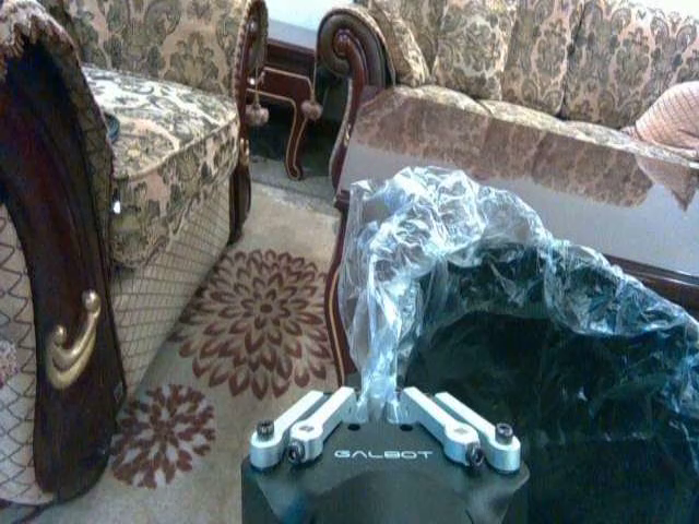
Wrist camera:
What's the camera's distance to the point at <425, 71>?
(1) 3.79 metres (2) 1.76 metres
Answer: (2)
From the camera's point of view, which is nearer: the point at <359, 52> or the point at <603, 56>?
(1) the point at <603, 56> (2) the point at <359, 52>
Answer: (2)
What's the camera depth reading for the point at <671, 71>?
(1) 4.12 metres (2) 1.00 metres (3) 0.49 metres (4) 2.03 metres
Answer: (4)
What depth does the camera see the point at <606, 162> at?
(1) 1.12 metres (2) 0.70 metres (3) 1.81 metres (4) 0.43 metres
Answer: (1)
